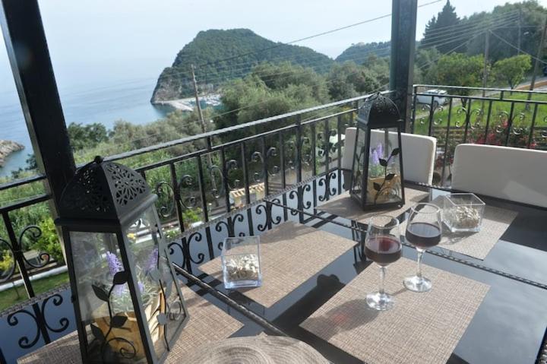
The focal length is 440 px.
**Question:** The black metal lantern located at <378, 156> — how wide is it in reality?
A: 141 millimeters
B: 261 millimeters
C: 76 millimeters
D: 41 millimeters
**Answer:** A

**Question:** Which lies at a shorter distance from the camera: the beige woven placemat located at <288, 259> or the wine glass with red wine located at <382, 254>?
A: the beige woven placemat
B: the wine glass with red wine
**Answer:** B

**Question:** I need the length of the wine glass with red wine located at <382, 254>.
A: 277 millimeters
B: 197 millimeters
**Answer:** B

